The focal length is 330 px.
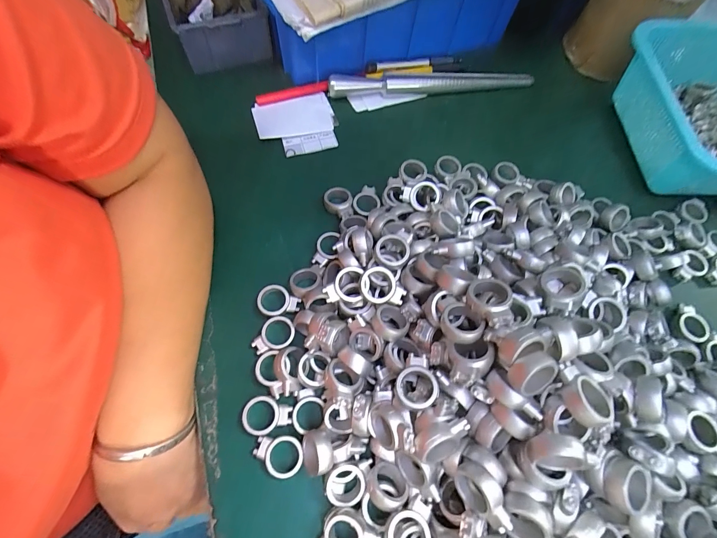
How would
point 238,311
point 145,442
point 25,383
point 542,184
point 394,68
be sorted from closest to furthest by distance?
point 25,383 → point 145,442 → point 238,311 → point 542,184 → point 394,68

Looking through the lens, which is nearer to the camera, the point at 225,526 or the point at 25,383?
the point at 25,383

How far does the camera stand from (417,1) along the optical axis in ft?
1.036

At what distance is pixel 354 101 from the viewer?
1.201 feet

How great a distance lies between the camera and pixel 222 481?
224 mm

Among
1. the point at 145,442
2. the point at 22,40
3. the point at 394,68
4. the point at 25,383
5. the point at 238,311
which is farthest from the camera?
the point at 394,68

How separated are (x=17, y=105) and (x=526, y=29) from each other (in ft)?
1.642

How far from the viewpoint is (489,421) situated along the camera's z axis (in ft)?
0.642

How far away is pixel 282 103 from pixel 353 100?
0.077 m

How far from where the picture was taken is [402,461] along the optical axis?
212 mm

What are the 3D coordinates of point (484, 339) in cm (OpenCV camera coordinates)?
(7.5, 4.2, 19.6)

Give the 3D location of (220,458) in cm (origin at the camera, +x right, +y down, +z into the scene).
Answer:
(-9.7, 13.3, 23.1)

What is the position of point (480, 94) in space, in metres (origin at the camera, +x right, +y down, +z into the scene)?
(0.142, -0.203, 0.382)

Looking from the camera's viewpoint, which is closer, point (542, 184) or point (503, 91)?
point (542, 184)

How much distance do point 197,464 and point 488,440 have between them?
0.206 metres

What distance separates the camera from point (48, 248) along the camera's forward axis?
15.3 cm

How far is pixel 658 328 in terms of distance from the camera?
270mm

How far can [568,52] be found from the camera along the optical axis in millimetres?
403

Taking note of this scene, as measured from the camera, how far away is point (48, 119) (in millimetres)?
157

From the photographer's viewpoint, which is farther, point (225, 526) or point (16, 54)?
point (225, 526)

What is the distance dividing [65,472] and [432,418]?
0.211 m

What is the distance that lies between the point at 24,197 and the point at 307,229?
7.47 inches

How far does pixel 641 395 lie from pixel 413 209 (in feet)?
0.647
